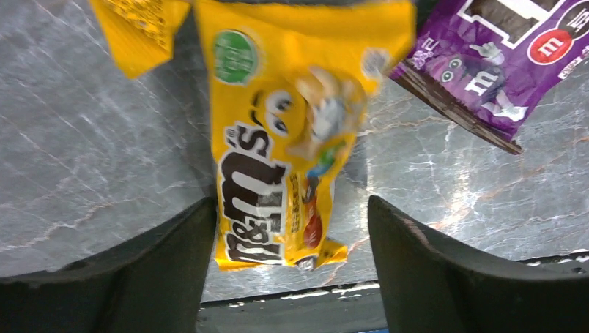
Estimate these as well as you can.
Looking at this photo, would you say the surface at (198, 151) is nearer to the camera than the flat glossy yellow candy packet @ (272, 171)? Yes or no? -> no
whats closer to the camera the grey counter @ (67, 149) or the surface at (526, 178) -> grey counter @ (67, 149)
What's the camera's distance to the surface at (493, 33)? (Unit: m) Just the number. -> 0.097
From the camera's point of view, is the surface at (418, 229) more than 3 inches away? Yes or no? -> yes
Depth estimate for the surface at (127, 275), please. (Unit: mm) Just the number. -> 70
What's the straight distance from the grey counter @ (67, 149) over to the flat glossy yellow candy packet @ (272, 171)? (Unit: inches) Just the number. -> 3.5
